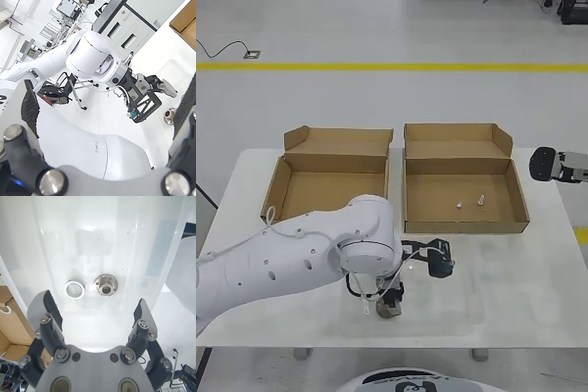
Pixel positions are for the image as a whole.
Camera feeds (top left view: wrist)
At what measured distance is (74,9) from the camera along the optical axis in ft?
14.078

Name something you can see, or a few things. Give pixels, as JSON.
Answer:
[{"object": "flange", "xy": [169, 116]}]

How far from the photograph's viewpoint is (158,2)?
0.917m

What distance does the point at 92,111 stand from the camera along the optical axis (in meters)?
3.285

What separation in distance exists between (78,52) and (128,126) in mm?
1769

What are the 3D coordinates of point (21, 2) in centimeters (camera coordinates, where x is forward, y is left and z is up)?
(561.0, 274.9, 330.6)

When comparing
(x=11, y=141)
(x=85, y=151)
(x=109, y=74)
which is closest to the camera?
(x=11, y=141)

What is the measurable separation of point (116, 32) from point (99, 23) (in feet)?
0.584

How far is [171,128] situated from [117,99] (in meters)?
2.026

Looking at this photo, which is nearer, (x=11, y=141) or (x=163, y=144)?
(x=11, y=141)

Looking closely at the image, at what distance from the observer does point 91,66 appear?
0.383 m

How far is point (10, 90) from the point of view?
45.5 cm

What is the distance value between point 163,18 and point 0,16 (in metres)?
6.668

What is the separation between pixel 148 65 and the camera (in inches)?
30.15

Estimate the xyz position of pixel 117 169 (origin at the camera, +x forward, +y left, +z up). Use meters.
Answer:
(0.513, -0.052, -0.207)

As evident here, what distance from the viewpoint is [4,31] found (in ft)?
19.092

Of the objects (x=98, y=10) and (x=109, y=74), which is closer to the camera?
(x=109, y=74)

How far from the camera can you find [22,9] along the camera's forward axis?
574.0 cm
